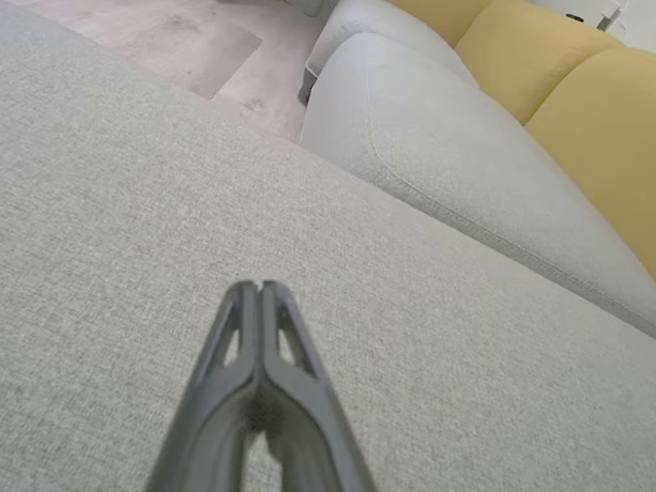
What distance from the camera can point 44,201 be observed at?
0.696ft

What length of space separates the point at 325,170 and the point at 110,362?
0.932 ft

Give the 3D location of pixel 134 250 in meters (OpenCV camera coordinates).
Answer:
(-0.084, 0.002, 0.219)

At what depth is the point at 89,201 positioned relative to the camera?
0.228m

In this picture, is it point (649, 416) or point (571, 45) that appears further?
point (571, 45)

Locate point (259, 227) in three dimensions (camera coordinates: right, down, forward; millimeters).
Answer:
(-38, -10, 284)

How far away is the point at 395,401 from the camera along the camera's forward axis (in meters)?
0.235

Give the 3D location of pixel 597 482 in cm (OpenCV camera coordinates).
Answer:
(13.1, 11.6, 26.8)

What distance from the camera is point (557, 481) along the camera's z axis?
0.828 feet

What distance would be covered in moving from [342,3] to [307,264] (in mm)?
2056

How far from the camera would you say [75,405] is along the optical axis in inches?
6.11

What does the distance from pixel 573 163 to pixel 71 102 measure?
1286 millimetres

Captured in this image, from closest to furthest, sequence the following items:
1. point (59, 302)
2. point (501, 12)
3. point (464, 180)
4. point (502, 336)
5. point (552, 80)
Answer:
point (59, 302)
point (502, 336)
point (464, 180)
point (552, 80)
point (501, 12)

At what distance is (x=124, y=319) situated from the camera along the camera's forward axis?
189 millimetres

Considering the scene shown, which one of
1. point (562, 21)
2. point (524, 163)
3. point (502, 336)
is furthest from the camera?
point (562, 21)

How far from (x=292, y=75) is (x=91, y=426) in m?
2.036

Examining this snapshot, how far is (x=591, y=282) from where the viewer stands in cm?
71.5

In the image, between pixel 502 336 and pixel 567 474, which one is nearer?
pixel 567 474

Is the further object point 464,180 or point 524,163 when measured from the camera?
point 524,163

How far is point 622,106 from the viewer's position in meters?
1.296

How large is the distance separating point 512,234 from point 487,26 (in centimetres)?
199.5

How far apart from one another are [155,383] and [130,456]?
0.093 ft

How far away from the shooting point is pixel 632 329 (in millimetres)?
523
